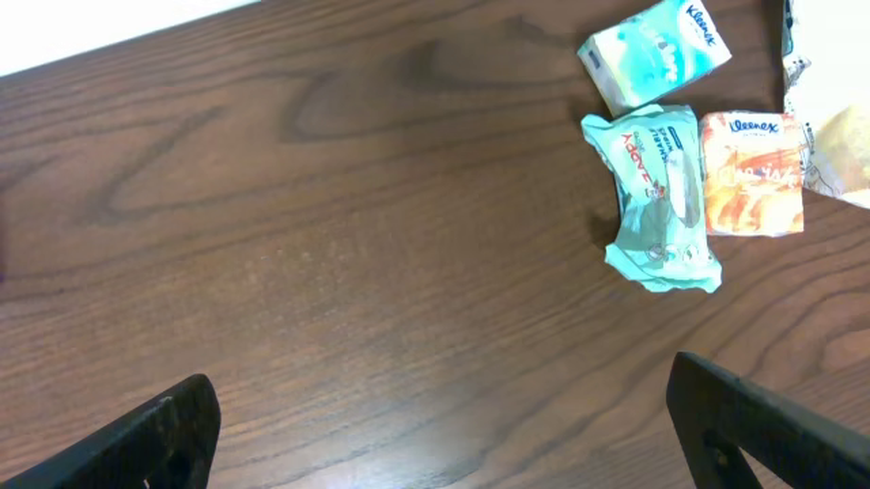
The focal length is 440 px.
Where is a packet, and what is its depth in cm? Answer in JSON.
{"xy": [659, 256], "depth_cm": 24.9}
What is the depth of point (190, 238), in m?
0.283
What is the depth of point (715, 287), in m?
0.261
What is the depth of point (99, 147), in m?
0.289
